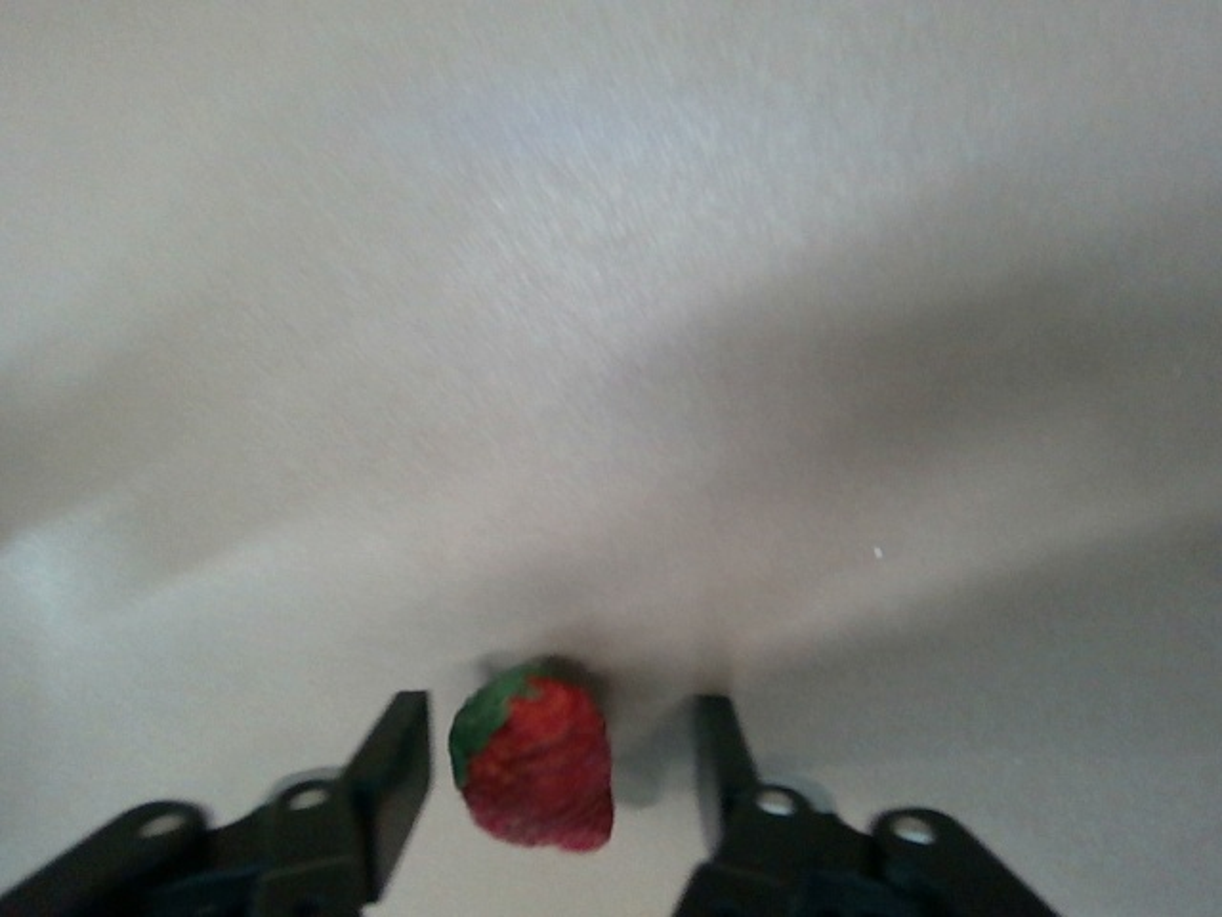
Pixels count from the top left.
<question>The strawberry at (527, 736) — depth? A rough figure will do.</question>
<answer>approx. 14 centimeters</answer>
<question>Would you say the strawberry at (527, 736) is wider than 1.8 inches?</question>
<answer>no</answer>
